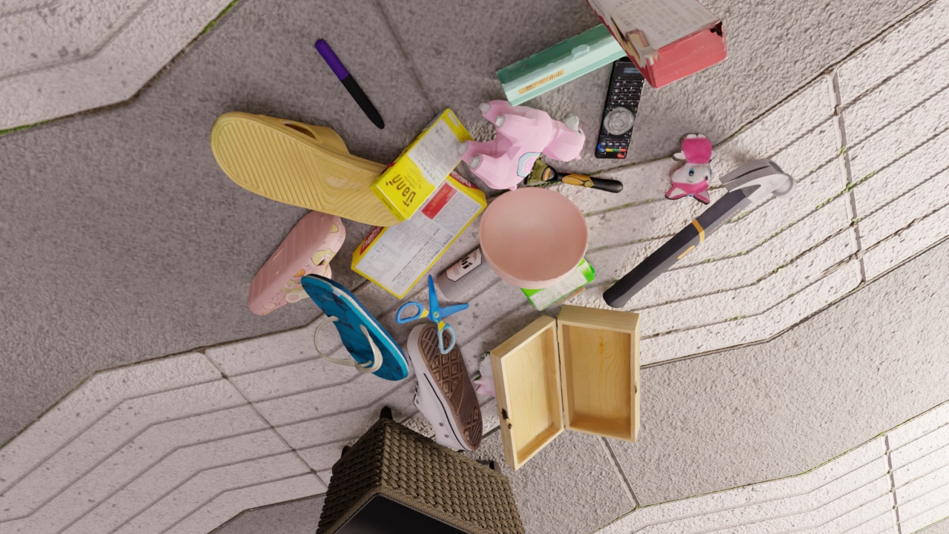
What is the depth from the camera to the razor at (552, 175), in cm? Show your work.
Opposite edges: (526, 176), (622, 184)
True span across the view ≈ 13.5 cm
Span in the image = √((622 − 526)² + (184 − 176)²) = 96 px
Focal length ≈ 680 px
Depth = focal length × true span / span in the image = 680 × 13.5 / 96 = 95.6 cm
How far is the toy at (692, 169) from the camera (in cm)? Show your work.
Opposite edges: (697, 133), (688, 196)
True span across the view ≈ 8.9 cm
Span in the image = √((697 − 688)² + (196 − 133)²) = 64 px
Depth = focal length × true span / span in the image = 680 × 8.9 / 64 = 94.6 cm
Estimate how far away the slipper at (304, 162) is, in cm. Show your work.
Opposite edges: (215, 122), (399, 222)
True span across the view ≈ 27.0 cm
Span in the image = √((399 − 215)² + (222 − 122)²) = 209 px
Depth = focal length × true span / span in the image = 680 × 27.0 / 209 = 87.8 cm
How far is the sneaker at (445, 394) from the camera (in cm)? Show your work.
Opposite edges: (419, 324), (466, 450)
True span across the view ≈ 22.1 cm
Span in the image = √((466 − 419)² + (450 − 324)²) = 134 px
Depth = focal length × true span / span in the image = 680 × 22.1 / 134 = 112.1 cm
